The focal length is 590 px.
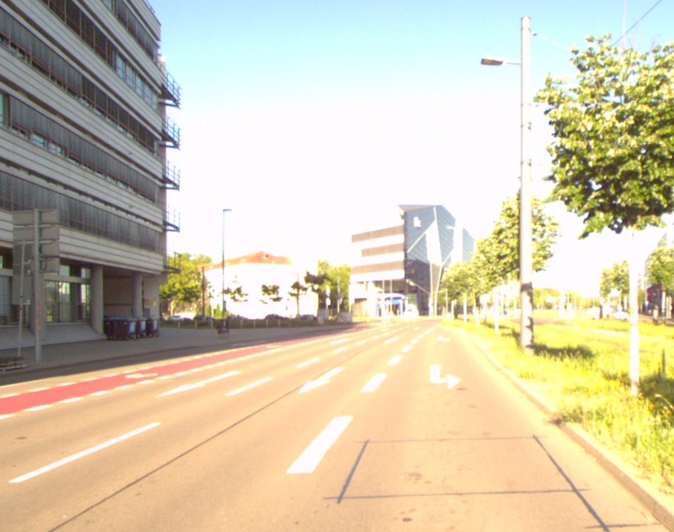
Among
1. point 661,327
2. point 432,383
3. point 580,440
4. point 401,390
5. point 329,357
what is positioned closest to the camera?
point 580,440

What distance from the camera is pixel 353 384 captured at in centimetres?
1355

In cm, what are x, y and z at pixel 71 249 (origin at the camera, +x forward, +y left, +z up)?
(3070, 1229, 62)

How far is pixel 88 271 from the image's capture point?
116ft

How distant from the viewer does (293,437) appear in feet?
26.1

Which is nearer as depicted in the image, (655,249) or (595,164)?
(595,164)

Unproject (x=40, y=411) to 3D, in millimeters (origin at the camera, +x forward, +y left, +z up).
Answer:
(12043, 5498, -2839)

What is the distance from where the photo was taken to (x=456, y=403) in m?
9.95

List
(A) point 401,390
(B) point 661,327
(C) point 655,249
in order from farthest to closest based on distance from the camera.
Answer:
(C) point 655,249, (B) point 661,327, (A) point 401,390

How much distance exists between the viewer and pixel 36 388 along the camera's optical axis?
16.0 meters

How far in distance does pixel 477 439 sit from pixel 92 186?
30.2m

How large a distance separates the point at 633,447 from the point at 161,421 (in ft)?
24.6

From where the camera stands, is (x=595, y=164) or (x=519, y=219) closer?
(x=595, y=164)

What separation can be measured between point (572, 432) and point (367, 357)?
14.4 metres

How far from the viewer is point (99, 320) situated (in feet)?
114

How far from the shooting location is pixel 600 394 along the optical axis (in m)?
8.64

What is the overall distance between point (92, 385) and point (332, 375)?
6.27m

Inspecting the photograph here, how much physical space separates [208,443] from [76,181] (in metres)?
26.7

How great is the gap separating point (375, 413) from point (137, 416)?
13.9 ft

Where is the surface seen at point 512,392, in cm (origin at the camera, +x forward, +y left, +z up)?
(1088, -352, -247)

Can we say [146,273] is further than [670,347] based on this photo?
Yes

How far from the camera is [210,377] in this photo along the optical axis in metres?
16.7

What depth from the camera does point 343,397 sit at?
37.9ft
